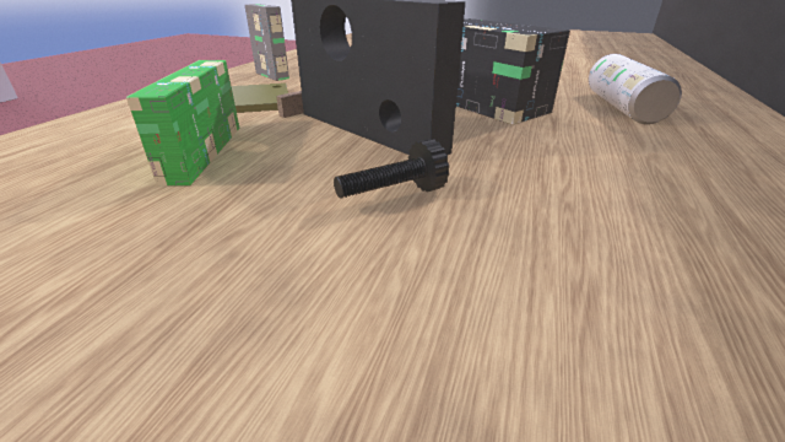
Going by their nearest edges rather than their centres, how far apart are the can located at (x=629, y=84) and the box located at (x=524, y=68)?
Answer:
Approx. 6.8 cm
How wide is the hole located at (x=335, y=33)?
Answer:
Approx. 4.8 cm
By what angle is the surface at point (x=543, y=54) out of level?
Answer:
Approx. 90°
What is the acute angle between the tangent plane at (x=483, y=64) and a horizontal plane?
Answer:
Approx. 90°
